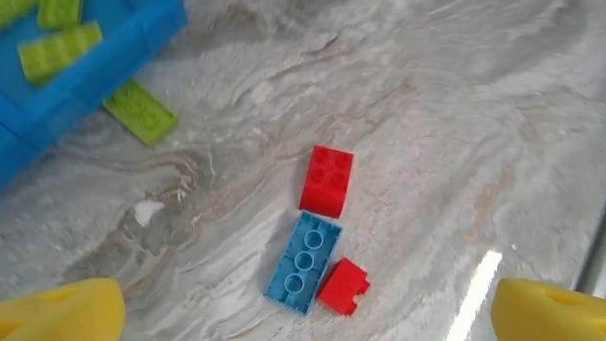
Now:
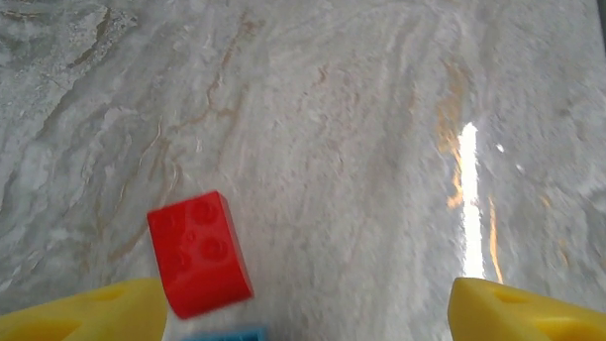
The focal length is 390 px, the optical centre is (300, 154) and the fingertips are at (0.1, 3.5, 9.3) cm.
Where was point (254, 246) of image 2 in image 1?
[351, 195]
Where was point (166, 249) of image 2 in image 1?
[316, 165]
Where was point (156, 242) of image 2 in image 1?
[313, 159]
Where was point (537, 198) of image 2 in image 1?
[514, 263]
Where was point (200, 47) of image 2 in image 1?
[375, 82]
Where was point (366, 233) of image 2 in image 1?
[412, 224]
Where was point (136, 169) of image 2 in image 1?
[311, 122]
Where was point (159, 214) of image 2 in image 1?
[320, 148]
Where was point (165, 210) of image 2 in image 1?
[324, 148]
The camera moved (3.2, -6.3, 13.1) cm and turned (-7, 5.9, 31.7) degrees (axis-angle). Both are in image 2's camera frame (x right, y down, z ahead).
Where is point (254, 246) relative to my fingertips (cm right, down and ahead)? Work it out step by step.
Match in image 1: (351, 195)
Lens distortion: small
Without the rotation = (351, 195) rotated by (7, -5.9, -31.7) degrees = (313, 128)
Parallax in y = 128 - 246 = -118 px
Pixels from centre = 128 - 154 = -26 px
Depth = (focal length · move down - pixels from centre · move ahead) / parallax = (390 · (-6.3) - (-26) · 13.1) / (-118) = (-2457 - (-340.6)) / (-118) = -2116.4 / (-118) = 17.9 cm
Right of the camera = (x - centre x) · depth / focal length = (254 - 300) · 17.9 / 390 = -2.1 cm
Down from the camera = (y - centre y) · depth / focal length = (246 - 154) · 17.9 / 390 = 4.2 cm
Offset = (right, down, depth) - fingertips = (-2.1, 4.2, 17.9) - (0.1, 3.5, 9.3) = (-2.2, 0.7, 8.6) cm
Would the fingertips close on that exact spot? no
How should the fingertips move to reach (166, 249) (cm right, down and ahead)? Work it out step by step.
Match in image 1: (316, 165)
Lens distortion: small
Without the rotation = (316, 165) rotated by (7, -5.9, -31.7) degrees = (268, 120)
Parallax in y = 120 - 249 = -129 px
Pixels from centre = 120 - 154 = -34 px
Depth = (focal length · move down - pixels from centre · move ahead) / parallax = (390 · (-6.3) - (-34) · 13.1) / (-129) = (-2457 - (-445.4)) / (-129) = -2011.6 / (-129) = 15.6 cm
Right of the camera = (x - centre x) · depth / focal length = (166 - 300) · 15.6 / 390 = -5.4 cm
Down from the camera = (y - centre y) · depth / focal length = (249 - 154) · 15.6 / 390 = 3.8 cm
Offset = (right, down, depth) - fingertips = (-5.4, 3.8, 15.6) - (0.1, 3.5, 9.3) = (-5.5, 0.3, 6.3) cm
Would the fingertips close on that exact spot? no
